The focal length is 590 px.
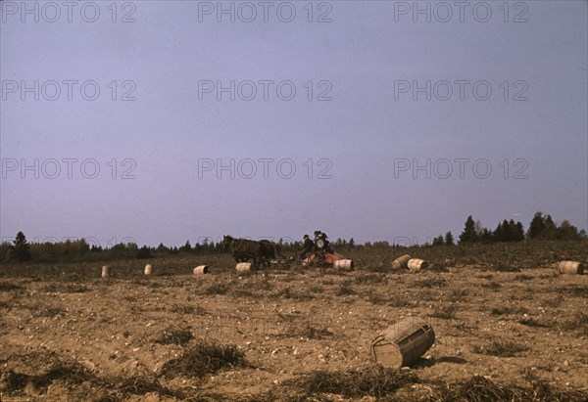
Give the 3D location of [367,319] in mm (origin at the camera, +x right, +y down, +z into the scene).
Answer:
(1527, 2447, 12188)

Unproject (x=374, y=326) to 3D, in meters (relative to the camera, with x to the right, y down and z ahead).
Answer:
(1.55, 2.40, 11.30)

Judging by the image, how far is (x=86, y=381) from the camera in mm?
8281

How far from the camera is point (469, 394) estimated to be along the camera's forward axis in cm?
672

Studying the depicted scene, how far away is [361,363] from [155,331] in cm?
431

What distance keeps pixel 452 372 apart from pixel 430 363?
48 cm

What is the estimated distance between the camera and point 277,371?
851 centimetres

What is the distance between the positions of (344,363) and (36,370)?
4771mm

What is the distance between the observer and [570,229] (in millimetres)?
55969

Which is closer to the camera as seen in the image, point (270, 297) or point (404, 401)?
point (404, 401)

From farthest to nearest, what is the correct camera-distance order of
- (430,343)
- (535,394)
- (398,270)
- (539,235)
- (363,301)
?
(539,235) > (398,270) > (363,301) > (430,343) > (535,394)

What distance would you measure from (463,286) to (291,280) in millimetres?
6125

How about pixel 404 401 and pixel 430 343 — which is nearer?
pixel 404 401

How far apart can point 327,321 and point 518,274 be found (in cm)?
1274

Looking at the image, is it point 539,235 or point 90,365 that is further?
point 539,235

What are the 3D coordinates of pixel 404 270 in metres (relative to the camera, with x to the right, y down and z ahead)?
(4.75, 2.99, 25.42)

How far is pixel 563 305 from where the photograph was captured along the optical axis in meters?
14.1

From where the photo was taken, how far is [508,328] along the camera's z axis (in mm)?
11172

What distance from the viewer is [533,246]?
3906cm

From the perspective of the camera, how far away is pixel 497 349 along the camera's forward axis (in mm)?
8984

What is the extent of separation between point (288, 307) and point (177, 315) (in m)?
2.72

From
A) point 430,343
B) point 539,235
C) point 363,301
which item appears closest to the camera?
point 430,343

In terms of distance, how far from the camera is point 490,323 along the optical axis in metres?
11.7
